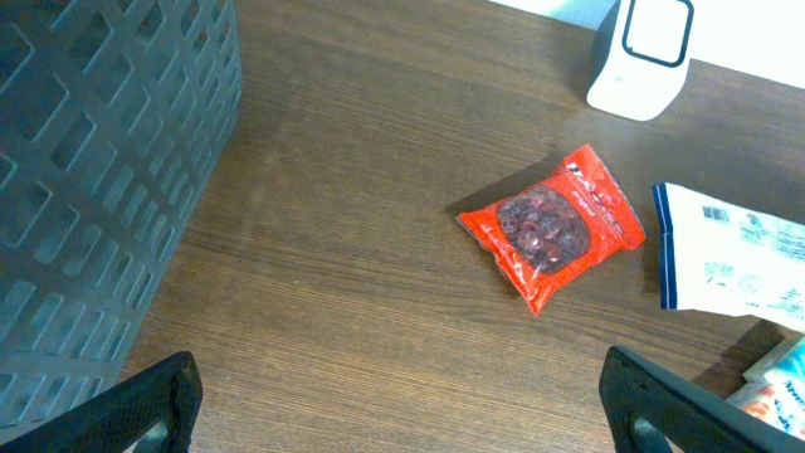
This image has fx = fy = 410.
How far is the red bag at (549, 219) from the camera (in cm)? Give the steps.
Real size ~ 9.3 cm
Edges: (529, 188), (584, 270)
Apparent size = sqrt((584 - 529)**2 + (270 - 188)**2) = 99 px
Depth = focal length * real size / apparent size = 410 * 9.3 / 99 = 38.5 cm
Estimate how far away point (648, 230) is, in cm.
43.5
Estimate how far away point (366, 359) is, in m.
0.344
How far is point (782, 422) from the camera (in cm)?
34.2
